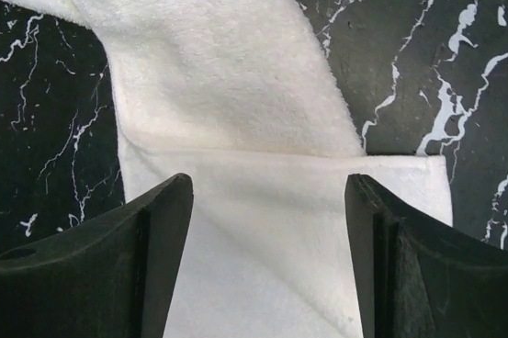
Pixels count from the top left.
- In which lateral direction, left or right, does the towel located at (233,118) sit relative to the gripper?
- left
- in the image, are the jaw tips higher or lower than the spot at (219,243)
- higher
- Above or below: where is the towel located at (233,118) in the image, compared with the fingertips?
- above
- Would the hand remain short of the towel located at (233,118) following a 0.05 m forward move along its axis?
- yes
